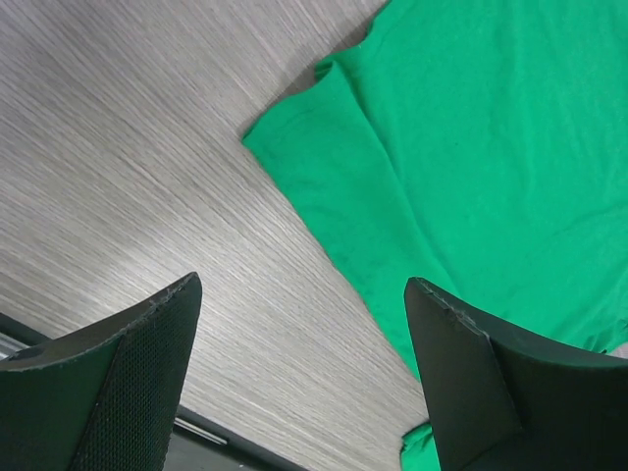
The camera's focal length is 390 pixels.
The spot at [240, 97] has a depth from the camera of 25.1 cm.
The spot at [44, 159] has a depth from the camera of 21.6 cm.
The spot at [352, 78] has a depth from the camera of 27.6 cm.
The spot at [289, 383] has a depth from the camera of 33.3 cm.
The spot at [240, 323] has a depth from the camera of 29.7 cm.
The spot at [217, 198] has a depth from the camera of 26.3 cm.
